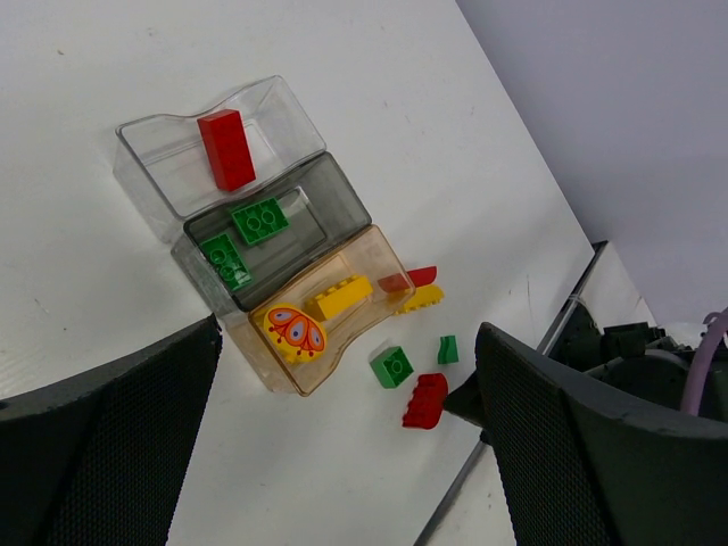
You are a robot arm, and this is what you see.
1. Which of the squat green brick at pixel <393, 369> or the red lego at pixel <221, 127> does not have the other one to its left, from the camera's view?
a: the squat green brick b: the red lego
b
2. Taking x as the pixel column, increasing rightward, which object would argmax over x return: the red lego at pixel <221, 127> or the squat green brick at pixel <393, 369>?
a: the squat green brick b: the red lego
a
